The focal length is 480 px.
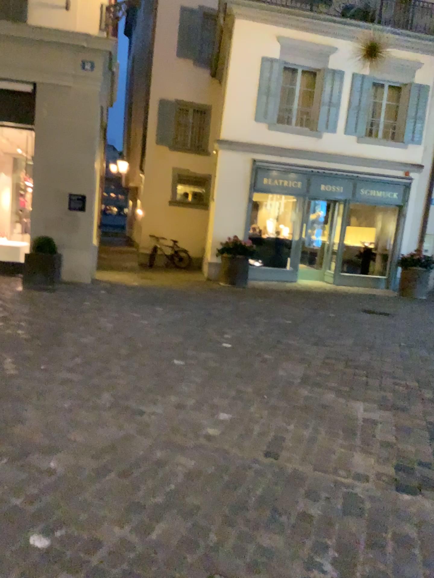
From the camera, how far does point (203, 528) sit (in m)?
2.01

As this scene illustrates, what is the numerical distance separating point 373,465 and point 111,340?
2789mm

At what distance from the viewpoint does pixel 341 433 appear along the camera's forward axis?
3.10m

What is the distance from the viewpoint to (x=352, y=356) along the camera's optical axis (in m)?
4.93

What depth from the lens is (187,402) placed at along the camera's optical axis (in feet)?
11.1

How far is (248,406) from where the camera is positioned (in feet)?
11.2

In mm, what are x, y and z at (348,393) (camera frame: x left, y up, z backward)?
(-1065, -890, -3871)

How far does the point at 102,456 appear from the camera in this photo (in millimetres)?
2498

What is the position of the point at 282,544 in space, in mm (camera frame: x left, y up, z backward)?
(-271, -1067, -1956)

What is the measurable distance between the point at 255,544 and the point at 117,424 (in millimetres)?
1245

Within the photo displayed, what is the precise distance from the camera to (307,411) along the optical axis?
11.2 ft

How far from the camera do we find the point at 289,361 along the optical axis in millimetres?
4582

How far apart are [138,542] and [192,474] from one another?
23.1 inches

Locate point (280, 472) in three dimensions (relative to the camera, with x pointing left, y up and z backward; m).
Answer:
(-0.34, -1.01, -2.55)

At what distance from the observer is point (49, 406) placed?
3072 millimetres

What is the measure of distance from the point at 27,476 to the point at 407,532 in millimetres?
1742

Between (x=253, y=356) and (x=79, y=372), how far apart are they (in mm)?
1654
